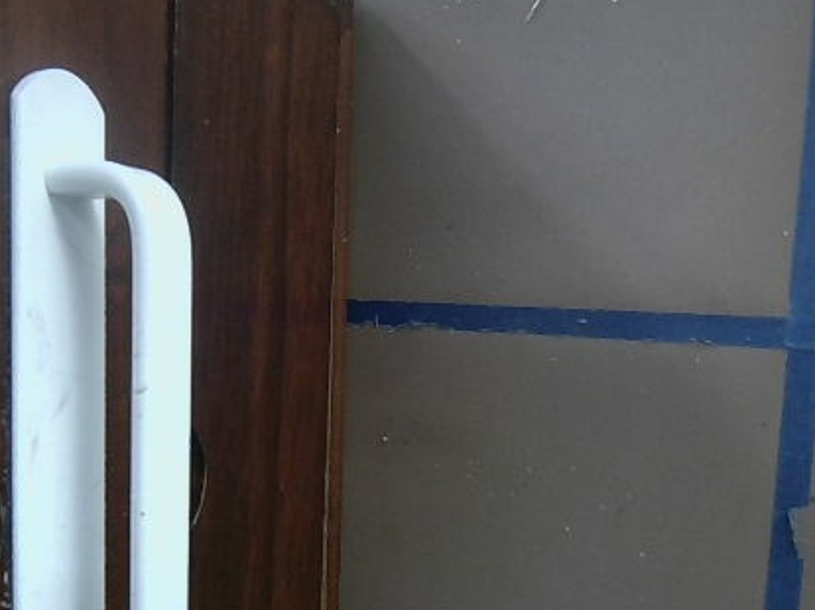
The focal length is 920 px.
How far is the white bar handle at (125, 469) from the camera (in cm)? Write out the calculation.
Physical span ≈ 3.9 cm
Edges: (12, 469), (188, 469)
Span in pixels = 188 - 12 = 176 px
Depth = focal length * physical span / span in pixels = 920 * 3.9 / 176 = 20.4 cm
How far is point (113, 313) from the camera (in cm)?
22.4
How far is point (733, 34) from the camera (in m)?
0.288
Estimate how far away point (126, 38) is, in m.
0.229
